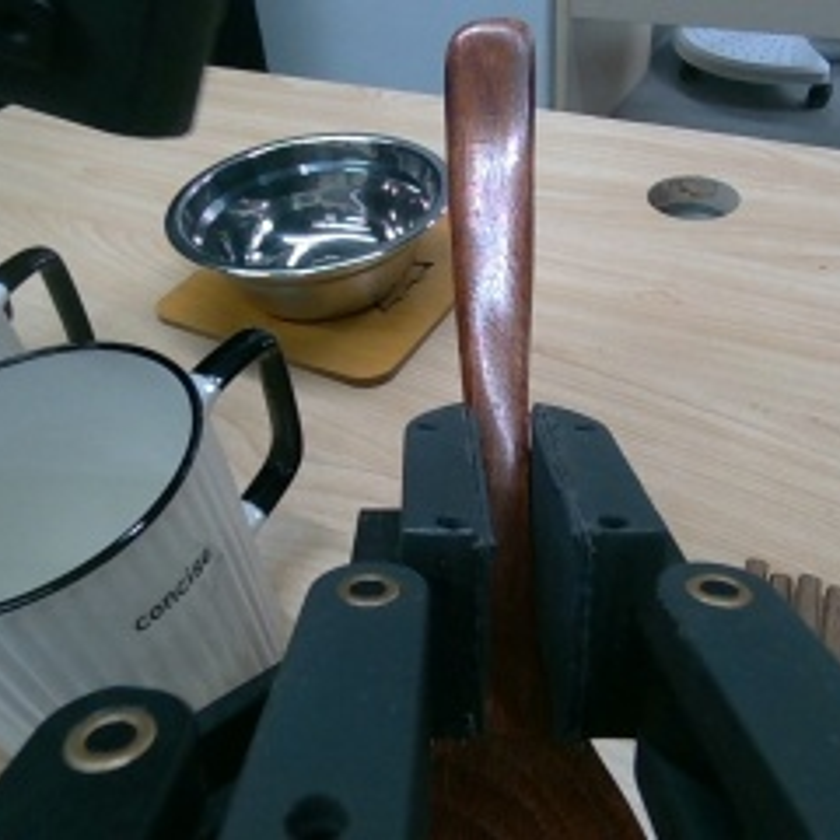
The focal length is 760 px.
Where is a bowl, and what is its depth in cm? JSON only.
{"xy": [306, 215], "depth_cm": 39.6}
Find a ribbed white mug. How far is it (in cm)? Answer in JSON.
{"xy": [33, 551], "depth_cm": 21.2}
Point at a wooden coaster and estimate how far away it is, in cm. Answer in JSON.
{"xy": [358, 348], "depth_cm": 34.4}
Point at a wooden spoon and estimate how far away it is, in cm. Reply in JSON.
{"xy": [523, 785], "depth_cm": 8.3}
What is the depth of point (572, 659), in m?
0.078
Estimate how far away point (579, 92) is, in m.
1.653
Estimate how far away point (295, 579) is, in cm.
26.2
